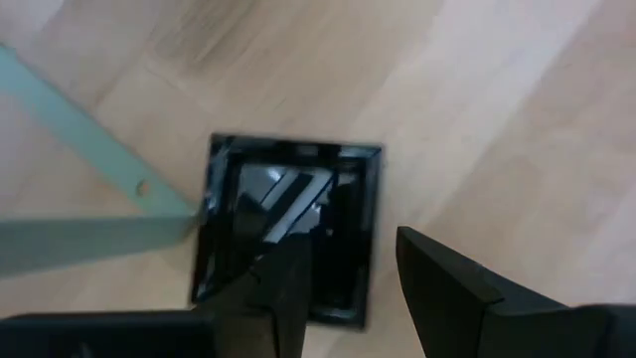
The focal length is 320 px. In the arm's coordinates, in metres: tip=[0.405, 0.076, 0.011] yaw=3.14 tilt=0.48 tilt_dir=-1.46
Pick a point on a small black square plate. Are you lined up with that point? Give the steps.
Small black square plate: at (290, 187)
Where the gripper would land: (349, 237)
Gap right in the picture ≈ -0.022 m
Gap up in the picture ≈ 0.019 m
Picture right, in the arm's axes = (cos(yaw), sin(yaw)) = (cos(3.14), sin(3.14)) = (-1.000, 0.002)
Picture up, in the arm's axes = (-sin(yaw), cos(yaw)) = (-0.002, -1.000)
Move = gap right * picture right + gap up * picture up = -0.022 * (-1.000, 0.002) + 0.019 * (-0.002, -1.000) = (0.022, -0.019) m
Target = tip + move = (0.405, 0.076) + (0.022, -0.019) = (0.427, 0.057) m
Length of the move = sqrt(0.022^2 + (-0.019)^2) = 0.029 m
Lined up (within 0.02 m)? 0.029 >= 0.02, so no
